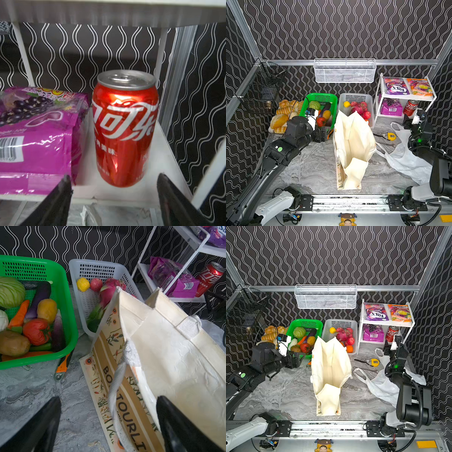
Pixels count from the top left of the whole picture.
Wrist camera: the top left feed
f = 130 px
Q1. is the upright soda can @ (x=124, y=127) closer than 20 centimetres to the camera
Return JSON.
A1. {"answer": true}

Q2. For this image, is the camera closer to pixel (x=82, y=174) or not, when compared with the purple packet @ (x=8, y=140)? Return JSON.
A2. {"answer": false}

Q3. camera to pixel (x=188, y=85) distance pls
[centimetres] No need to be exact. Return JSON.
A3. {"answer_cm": 36}

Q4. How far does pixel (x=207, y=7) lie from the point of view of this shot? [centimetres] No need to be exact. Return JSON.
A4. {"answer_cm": 6}

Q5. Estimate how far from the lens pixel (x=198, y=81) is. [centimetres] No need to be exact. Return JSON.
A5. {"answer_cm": 31}

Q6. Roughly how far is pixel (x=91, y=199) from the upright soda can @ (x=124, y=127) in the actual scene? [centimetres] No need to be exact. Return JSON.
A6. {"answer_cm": 9}

